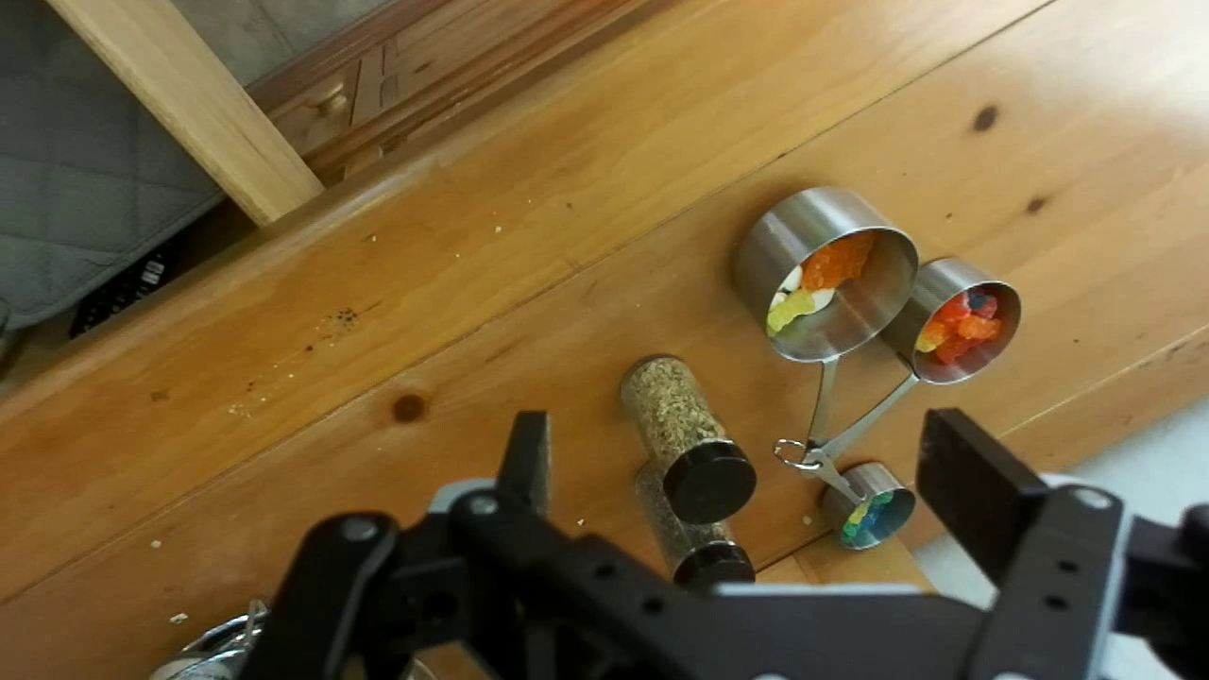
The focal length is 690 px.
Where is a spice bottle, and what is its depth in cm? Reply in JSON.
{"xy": [703, 468], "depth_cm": 32.6}
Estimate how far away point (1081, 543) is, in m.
0.099
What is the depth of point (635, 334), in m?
0.381
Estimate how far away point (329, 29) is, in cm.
103.0
